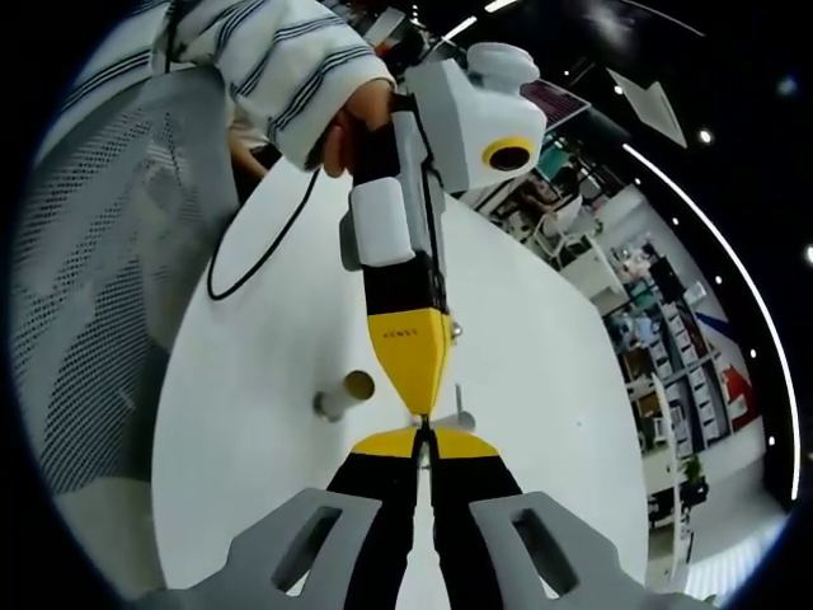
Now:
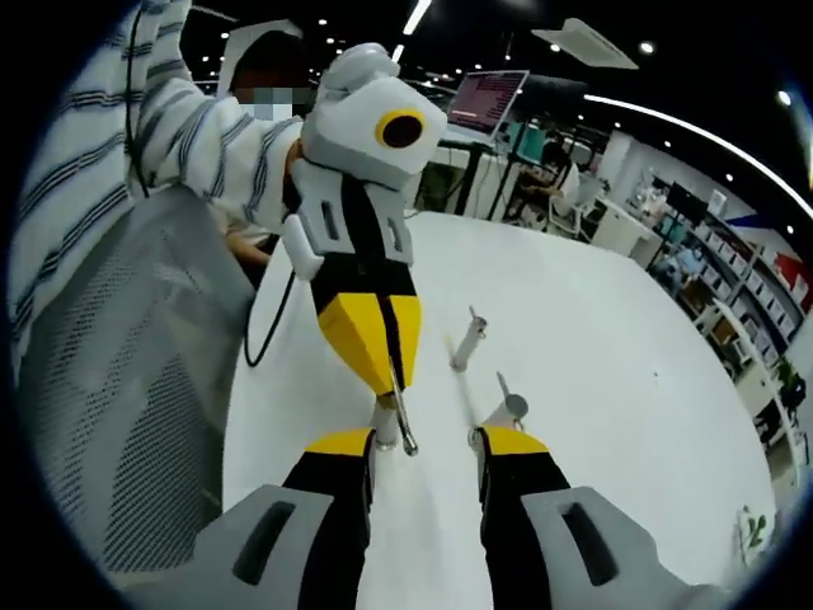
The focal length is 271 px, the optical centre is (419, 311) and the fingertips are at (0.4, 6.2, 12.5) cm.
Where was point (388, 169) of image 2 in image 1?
[462, 176]
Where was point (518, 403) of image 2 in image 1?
[469, 421]
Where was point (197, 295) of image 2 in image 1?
[176, 184]
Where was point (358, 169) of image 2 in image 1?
[443, 160]
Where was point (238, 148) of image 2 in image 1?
[291, 50]
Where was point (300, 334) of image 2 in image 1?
[275, 282]
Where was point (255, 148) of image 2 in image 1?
[314, 60]
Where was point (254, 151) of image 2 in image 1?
[310, 63]
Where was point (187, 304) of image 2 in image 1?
[163, 188]
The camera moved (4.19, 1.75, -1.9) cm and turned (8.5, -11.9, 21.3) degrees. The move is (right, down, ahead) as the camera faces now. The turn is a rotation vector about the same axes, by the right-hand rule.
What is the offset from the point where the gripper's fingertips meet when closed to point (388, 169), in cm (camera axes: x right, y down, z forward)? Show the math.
Same point in image 1: (462, 176)
Lens distortion: small
Without the rotation = (462, 176) rotated by (-8.5, 11.9, -21.3) degrees = (472, 202)
Shift in x = 472 - 388 = 84 px
Pixels from centre = 472 - 419 = 53 px
Depth = (focal length * move right - pixels from centre * move ahead) / shift = (271 * 4.19 - 53 * (-1.9)) / 84 = (1135.49 - (-100.7)) / 84 = 1236.19 / 84 = 14.7 cm
Right of the camera: about -1.9 cm
Down from the camera: about -8.5 cm
From the fingertips = (right, down, depth) - fingertips = (-1.9, -8.5, 14.7) - (0.4, 6.2, 12.5) = (-2.3, -14.7, 2.2) cm
Would the fingertips close on that exact spot? no
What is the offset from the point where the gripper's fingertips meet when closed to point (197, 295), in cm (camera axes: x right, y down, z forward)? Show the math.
Same point in image 1: (176, 184)
Lens distortion: too large to triangulate
Estimated depth: about 19.8 cm
Right of the camera: about -21.6 cm
Down from the camera: about -1.5 cm
From the fingertips = (right, down, depth) - fingertips = (-21.6, -1.5, 19.8) - (0.4, 6.2, 12.5) = (-22.0, -7.7, 7.3) cm
Would the fingertips close on that exact spot? no
